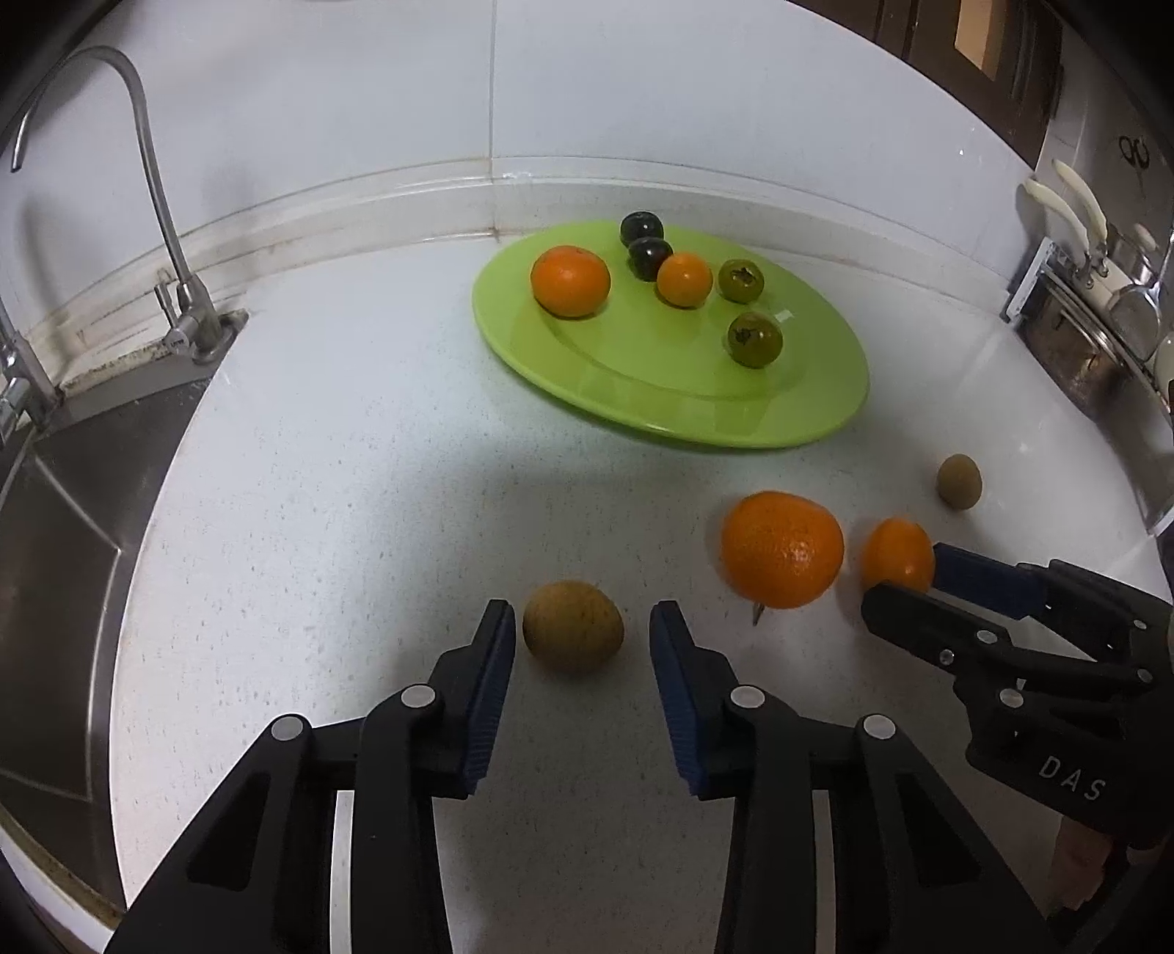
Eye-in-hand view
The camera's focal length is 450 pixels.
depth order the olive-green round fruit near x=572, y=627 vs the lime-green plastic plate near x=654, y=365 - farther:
The lime-green plastic plate.
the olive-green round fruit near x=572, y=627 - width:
2.7 cm.
